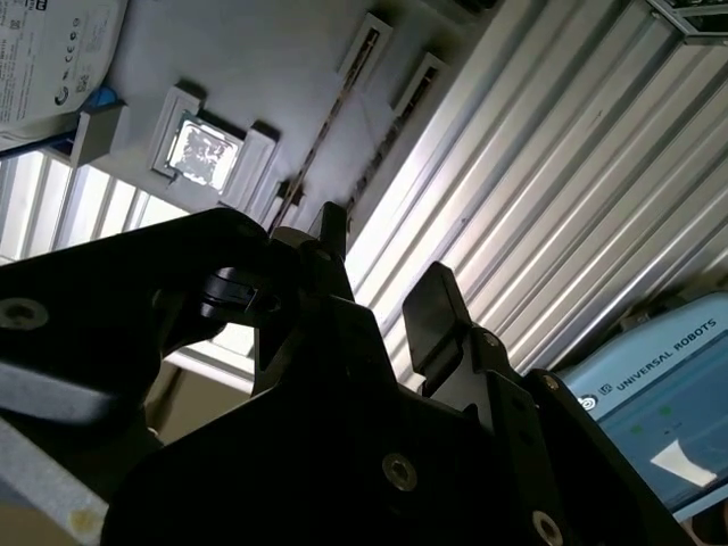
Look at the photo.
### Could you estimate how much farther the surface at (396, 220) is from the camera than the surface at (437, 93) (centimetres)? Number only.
4.1

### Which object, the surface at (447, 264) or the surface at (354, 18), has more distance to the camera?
surface at (447, 264)

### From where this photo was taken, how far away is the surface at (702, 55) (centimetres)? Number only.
26.0

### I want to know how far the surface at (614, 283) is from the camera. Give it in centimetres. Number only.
33.4

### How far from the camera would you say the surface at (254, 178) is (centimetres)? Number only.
27.2

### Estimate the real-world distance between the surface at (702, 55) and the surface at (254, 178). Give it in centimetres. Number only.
27.3

